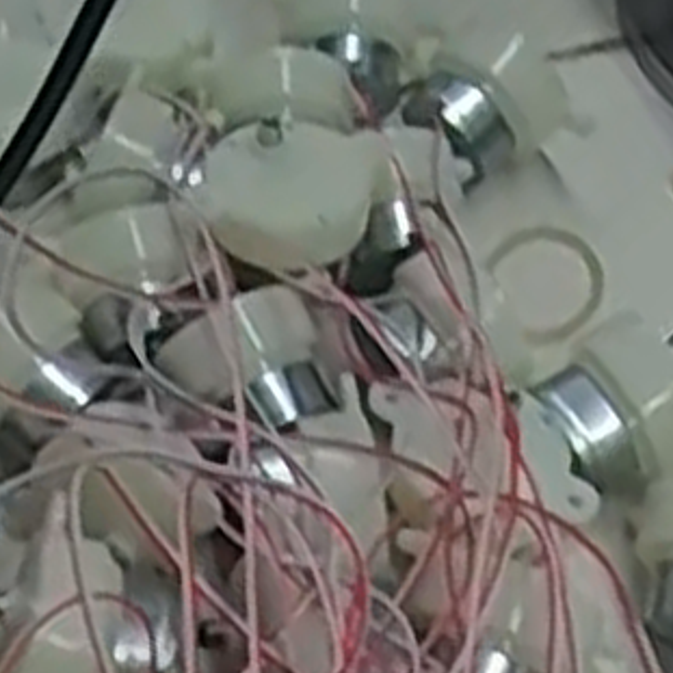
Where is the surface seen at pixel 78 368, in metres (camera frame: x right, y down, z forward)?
(-0.048, 0.006, 0.313)

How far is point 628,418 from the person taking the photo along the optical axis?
1.083ft

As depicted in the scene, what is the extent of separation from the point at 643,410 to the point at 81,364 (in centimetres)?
10.8

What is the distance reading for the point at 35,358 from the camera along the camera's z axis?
0.310 m

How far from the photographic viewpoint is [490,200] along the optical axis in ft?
1.249

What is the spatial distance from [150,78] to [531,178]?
89 millimetres

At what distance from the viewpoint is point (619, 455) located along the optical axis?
1.071 ft

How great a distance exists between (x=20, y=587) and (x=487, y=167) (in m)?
0.145

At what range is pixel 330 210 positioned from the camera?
12.83 inches

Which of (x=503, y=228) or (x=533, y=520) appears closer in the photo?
(x=533, y=520)

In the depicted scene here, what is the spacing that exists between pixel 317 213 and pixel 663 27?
0.126 m

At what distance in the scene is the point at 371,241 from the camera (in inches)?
13.53

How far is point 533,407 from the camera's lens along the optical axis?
0.319 m

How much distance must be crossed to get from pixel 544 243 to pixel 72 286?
0.110 metres

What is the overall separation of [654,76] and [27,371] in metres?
0.184

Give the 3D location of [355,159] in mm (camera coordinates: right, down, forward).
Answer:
(4, -35, 336)

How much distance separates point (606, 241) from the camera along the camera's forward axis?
37.8 cm

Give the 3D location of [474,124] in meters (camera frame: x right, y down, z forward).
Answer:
(0.030, -0.047, 0.374)

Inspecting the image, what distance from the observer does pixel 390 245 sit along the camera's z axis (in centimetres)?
34.5
